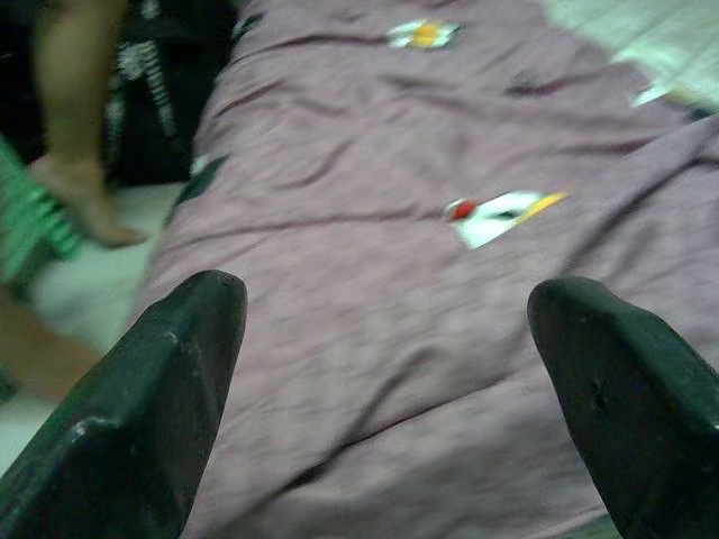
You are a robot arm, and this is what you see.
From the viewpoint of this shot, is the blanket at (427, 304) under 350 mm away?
yes

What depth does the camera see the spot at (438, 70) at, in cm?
It's 46.5 cm away.

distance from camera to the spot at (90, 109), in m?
I'd say 0.835 m.

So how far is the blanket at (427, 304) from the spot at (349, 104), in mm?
Estimated: 276 mm.

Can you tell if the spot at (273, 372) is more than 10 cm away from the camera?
yes

